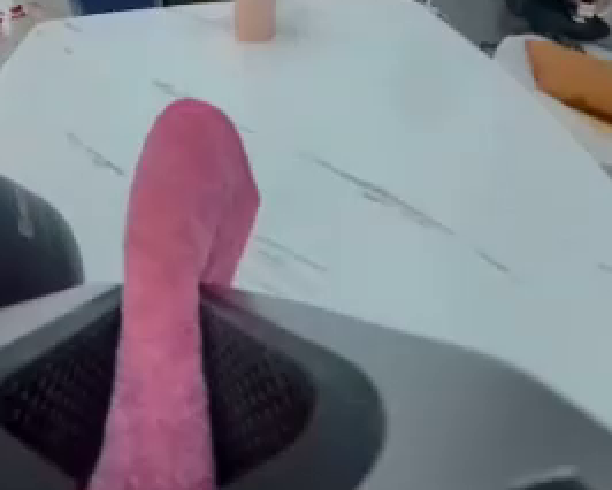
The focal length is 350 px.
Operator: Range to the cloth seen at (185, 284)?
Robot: ~9.4 cm
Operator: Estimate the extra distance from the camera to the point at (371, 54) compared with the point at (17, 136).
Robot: ~17.1 cm
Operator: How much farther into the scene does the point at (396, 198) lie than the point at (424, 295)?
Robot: ~4.1 cm
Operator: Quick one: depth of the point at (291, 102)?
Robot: ~34.9 cm
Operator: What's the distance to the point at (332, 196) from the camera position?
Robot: ~29.2 cm
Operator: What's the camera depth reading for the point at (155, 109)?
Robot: ~31.2 cm
